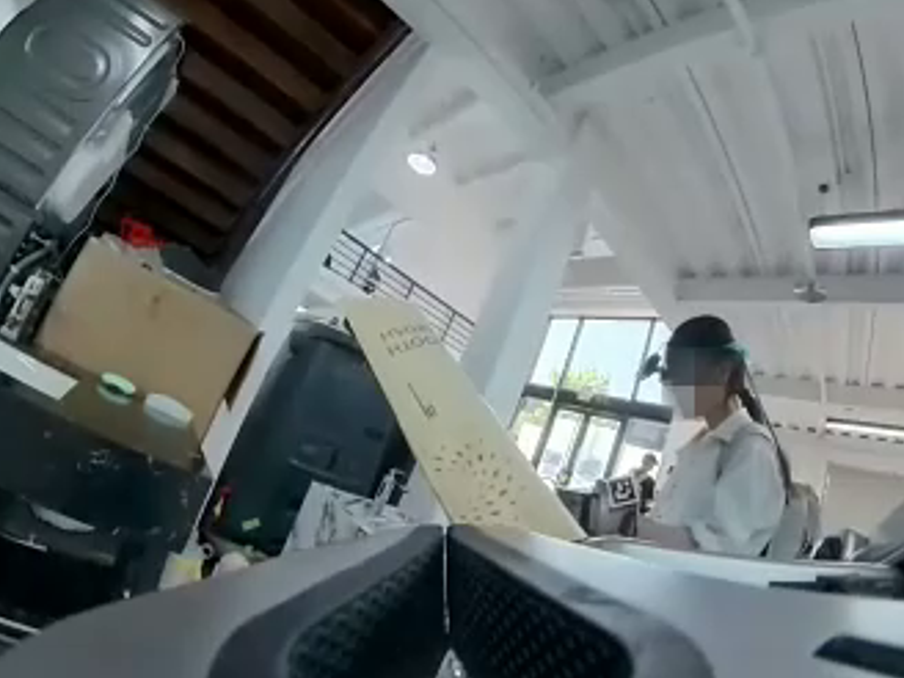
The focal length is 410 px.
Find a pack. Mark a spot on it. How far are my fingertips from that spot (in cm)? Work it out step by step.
Where the fingertips would meet: pixel (469, 517), depth ≈ 11.0 cm
Pack: pixel (458, 439), depth ≈ 16.6 cm
Ahead = object depth − fingertip depth = 16.6 − 11.0 = 5.6 cm
Right of the fingertips ≈ -0.1 cm
Down from the fingertips ≈ -0.7 cm
Straight-line distance = √(ahead² + right² + down²) = √(5.6² + (-0.1)² + (-0.7)²) = 5.6 cm
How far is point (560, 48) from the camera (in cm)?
171.7
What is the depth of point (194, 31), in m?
1.68
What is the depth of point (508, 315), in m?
1.76
